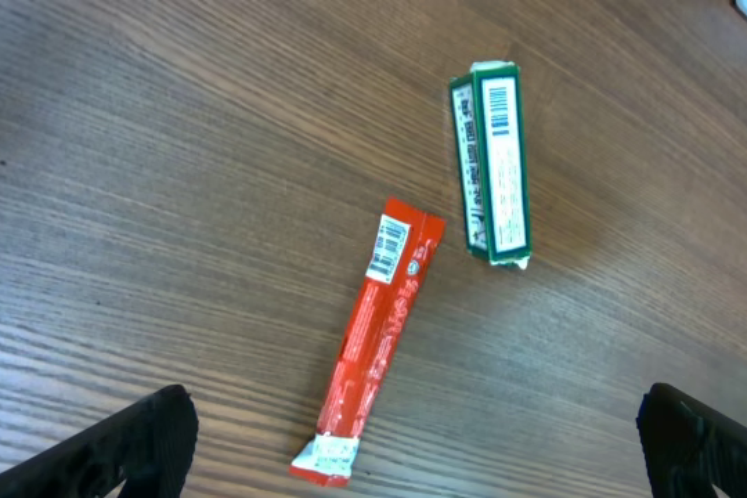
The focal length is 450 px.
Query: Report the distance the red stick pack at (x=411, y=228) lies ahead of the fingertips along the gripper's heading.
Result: approx. 14.8 centimeters
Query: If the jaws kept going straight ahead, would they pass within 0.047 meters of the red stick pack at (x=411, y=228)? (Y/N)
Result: Y
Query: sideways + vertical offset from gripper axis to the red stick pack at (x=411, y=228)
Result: left 0.5 centimeters; down 2.2 centimeters
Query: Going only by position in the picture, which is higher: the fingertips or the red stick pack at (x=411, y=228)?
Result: the red stick pack at (x=411, y=228)
